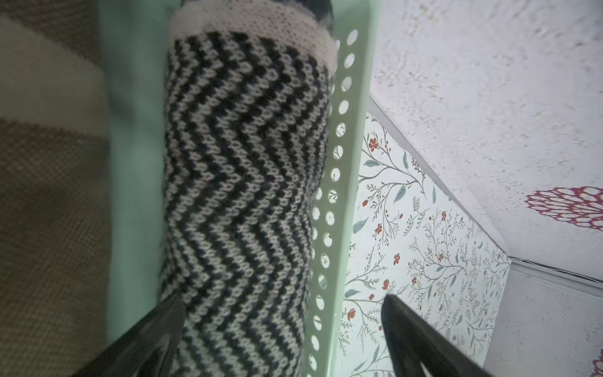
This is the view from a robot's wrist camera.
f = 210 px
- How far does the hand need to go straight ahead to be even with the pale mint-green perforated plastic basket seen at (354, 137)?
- ~58 mm
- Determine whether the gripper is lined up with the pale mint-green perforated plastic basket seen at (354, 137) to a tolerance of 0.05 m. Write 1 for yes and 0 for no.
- 0
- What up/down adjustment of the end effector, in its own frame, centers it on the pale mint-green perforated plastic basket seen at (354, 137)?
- up by 57 mm
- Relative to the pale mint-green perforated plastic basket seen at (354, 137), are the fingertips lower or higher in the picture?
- lower
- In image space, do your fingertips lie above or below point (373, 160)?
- below
